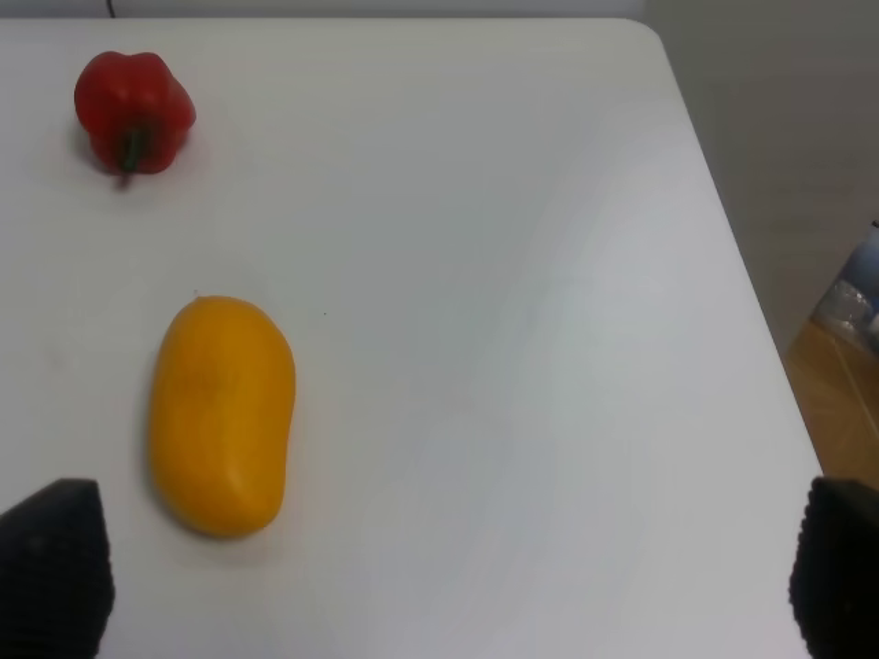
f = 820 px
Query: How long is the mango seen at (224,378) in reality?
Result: 0.11 meters
